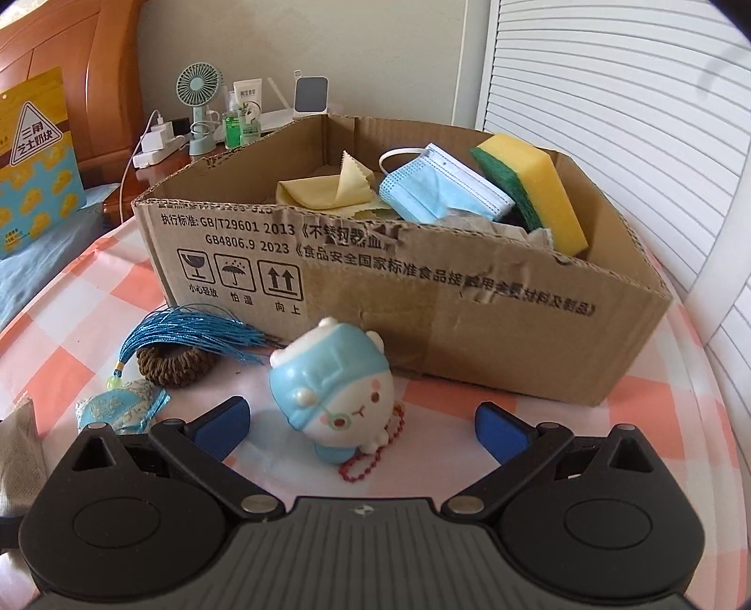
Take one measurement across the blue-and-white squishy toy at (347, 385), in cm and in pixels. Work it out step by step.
True span ≈ 4.4 cm
Opposite edges: (278, 408), (390, 372)
Apparent span = sqrt((390 - 278)^2 + (408 - 372)^2) = 118 px
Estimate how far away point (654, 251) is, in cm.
31.1
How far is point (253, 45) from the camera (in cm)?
63.7
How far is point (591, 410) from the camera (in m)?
0.151
